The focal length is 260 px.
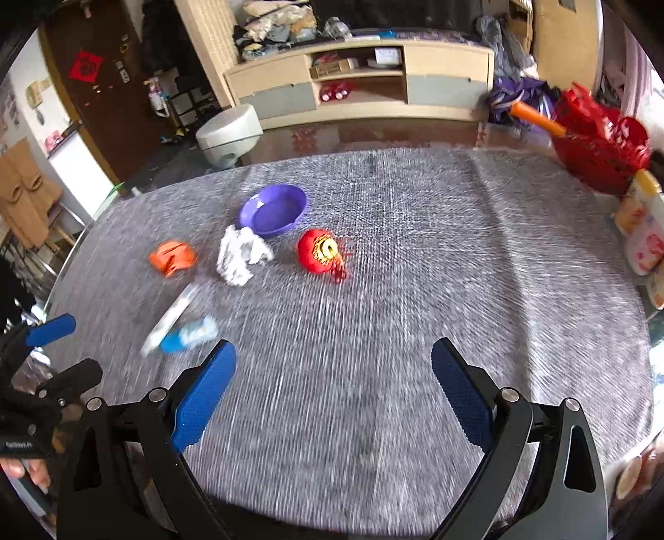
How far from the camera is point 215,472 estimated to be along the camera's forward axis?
0.444ft

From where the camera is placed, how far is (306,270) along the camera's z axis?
0.226m

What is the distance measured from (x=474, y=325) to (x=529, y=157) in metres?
0.290

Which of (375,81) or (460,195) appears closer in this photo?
(460,195)

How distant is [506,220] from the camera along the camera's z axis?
21.4cm

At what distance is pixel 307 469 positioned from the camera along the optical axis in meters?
0.134

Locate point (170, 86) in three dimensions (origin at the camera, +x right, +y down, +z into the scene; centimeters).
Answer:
(-128.2, -148.9, 131.8)

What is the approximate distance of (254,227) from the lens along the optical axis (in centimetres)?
26.7

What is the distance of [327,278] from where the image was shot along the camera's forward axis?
21.7 cm

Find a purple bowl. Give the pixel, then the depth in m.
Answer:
(274, 209), 0.280 m

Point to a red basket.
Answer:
(598,141)

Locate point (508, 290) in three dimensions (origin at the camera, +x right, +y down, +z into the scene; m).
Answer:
(0.148, 0.015, 0.176)

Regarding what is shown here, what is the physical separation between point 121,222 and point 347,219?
0.458 m

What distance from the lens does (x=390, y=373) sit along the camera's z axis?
0.164 meters

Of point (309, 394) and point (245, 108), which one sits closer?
point (309, 394)

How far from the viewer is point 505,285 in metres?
0.179

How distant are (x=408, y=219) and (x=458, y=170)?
4.45 inches

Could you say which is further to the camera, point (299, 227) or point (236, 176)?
point (236, 176)

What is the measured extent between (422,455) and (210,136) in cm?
130.4
